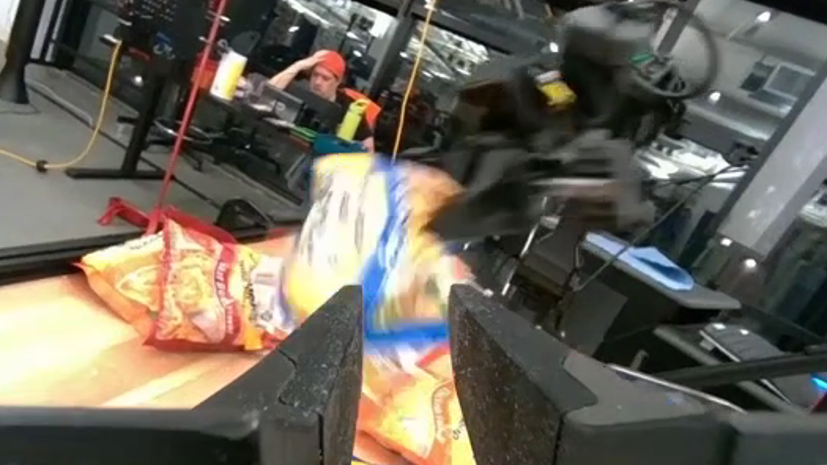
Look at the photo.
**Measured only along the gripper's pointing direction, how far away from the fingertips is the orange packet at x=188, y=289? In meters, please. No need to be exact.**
Estimated 0.29 m.

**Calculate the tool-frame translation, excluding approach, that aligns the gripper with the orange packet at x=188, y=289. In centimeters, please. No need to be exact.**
It's 15 cm to the left and 15 cm down in the gripper's frame.

